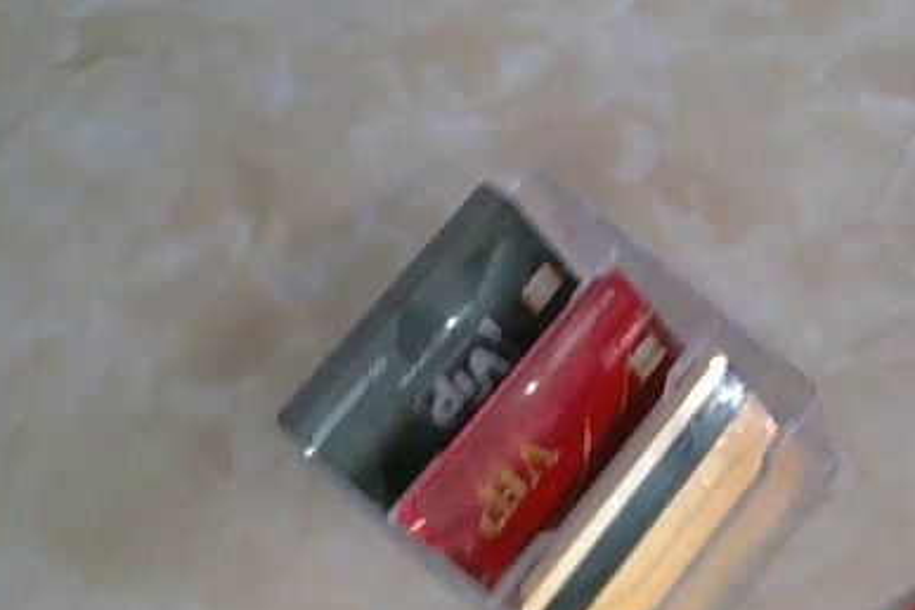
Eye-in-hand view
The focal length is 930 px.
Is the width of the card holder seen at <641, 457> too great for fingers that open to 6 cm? Yes
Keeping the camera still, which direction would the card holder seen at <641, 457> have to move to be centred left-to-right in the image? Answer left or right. Left
